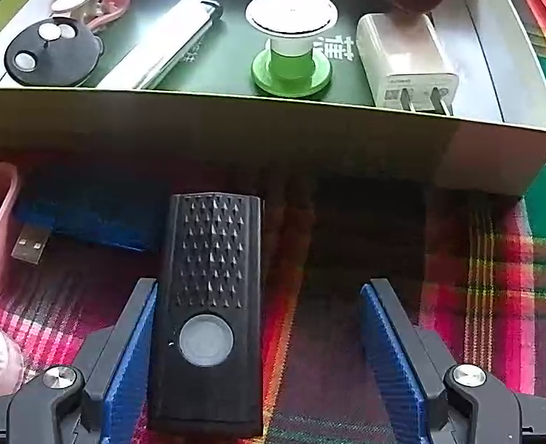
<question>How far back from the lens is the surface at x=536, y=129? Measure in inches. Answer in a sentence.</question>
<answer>Along the camera's viewing axis, the surface at x=536, y=129 is 4.6 in out.</answer>
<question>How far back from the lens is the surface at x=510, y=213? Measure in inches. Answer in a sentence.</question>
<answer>Along the camera's viewing axis, the surface at x=510, y=213 is 5.5 in out.</answer>
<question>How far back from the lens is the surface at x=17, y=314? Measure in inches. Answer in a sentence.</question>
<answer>Along the camera's viewing axis, the surface at x=17, y=314 is 5.0 in out.</answer>
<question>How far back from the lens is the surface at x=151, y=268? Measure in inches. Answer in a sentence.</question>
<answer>Along the camera's viewing axis, the surface at x=151, y=268 is 5.3 in out.</answer>
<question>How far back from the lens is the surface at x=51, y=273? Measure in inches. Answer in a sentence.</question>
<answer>Along the camera's viewing axis, the surface at x=51, y=273 is 5.3 in out.</answer>
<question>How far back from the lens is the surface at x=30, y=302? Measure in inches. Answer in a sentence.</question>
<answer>Along the camera's viewing axis, the surface at x=30, y=302 is 5.1 in out.</answer>
